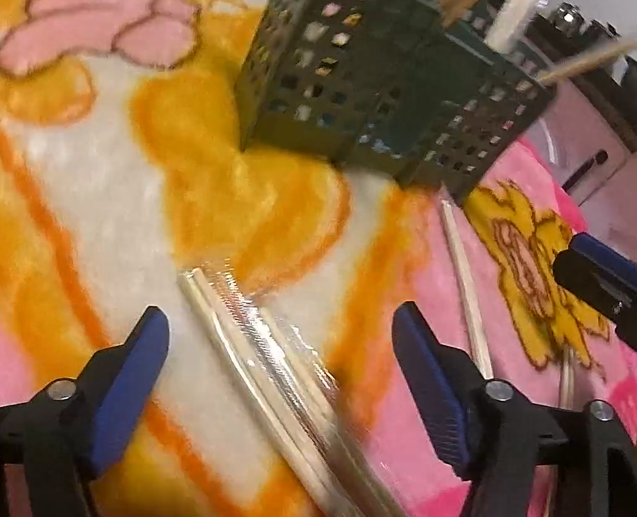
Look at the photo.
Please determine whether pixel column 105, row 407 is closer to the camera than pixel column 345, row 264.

yes

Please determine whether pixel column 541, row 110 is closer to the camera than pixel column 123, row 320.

no

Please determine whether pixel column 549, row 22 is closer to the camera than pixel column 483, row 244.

no

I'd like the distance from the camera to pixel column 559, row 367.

23.4cm

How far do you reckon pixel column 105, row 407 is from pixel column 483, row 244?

25.6cm

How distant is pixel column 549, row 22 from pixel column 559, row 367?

60.0cm

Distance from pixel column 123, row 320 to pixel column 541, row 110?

26.3cm

